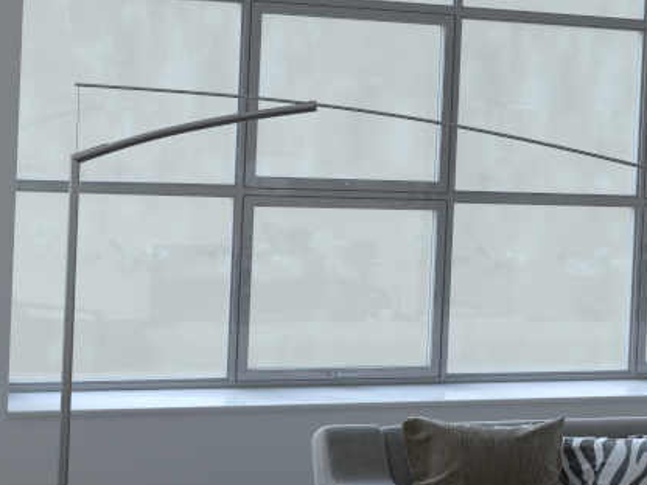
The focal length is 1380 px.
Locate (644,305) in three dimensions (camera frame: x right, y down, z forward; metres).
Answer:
(1.41, 0.27, 6.09)

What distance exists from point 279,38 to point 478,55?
3.85 meters

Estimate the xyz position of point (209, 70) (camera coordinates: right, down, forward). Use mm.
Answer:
(-1656, -2491, 19870)

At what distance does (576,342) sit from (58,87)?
1041cm

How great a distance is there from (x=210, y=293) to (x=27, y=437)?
1530 centimetres

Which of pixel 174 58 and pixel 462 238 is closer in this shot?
pixel 174 58

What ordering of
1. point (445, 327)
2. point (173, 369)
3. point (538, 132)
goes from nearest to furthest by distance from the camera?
point (445, 327), point (173, 369), point (538, 132)

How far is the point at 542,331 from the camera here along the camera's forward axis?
78.2 feet

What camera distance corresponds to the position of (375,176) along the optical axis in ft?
72.8

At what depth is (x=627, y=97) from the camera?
2413cm

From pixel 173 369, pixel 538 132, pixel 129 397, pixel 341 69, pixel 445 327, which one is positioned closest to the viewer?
pixel 129 397

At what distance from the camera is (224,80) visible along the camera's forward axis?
20.1 metres

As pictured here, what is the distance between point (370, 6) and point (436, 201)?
0.85 m

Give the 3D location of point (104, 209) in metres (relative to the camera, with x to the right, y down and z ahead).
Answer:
(-3.00, -0.47, 18.99)

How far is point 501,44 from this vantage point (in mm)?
22729

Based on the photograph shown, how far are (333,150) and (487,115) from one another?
2.78 m

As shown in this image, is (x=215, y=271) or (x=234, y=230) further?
(x=215, y=271)

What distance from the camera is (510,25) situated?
23519mm

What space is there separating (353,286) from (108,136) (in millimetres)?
4991

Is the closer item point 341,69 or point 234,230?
point 234,230

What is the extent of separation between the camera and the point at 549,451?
14.7 ft

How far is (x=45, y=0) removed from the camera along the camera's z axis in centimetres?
1868

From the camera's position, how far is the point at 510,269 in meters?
23.0
